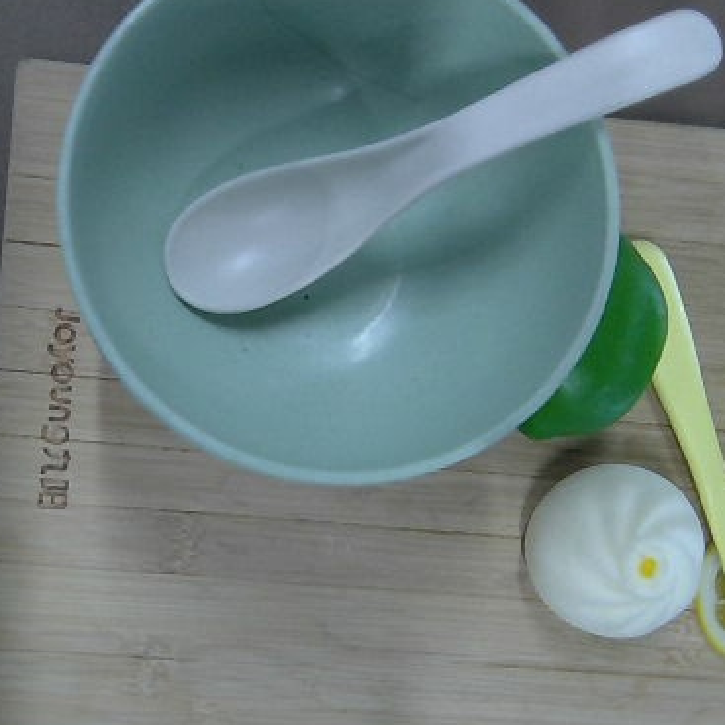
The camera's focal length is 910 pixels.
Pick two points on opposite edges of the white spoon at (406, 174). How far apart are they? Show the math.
Physical size: about 14.8 cm
Edges: (169, 276), (720, 40)
Size in the image = sqrt((720 - 169)^2 + (276 - 40)^2) = 599 px
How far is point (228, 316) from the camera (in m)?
0.262
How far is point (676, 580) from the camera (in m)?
0.297
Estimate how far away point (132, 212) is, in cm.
24.4
